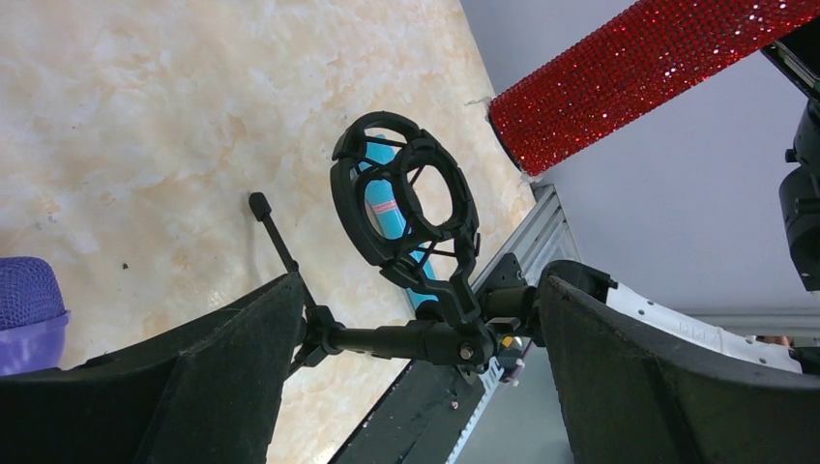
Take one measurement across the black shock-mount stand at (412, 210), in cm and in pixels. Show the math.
Physical size ≈ 12.7 cm
Edge pixels: (412, 121), (414, 358)
Size in pixels = √((414 − 412)² + (358 − 121)²) = 237 px
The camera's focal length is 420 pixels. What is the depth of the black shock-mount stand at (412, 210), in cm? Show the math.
Depth = focal length × physical size ÷ size in pixels = 420 × 12.7 ÷ 237 = 22.5 cm
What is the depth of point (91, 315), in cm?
24.9
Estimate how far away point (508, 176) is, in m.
0.647
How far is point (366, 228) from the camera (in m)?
0.184
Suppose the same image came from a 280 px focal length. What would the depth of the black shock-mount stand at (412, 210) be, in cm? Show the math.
Depth = focal length × physical size ÷ size in pixels = 280 × 12.7 ÷ 237 = 15.0 cm
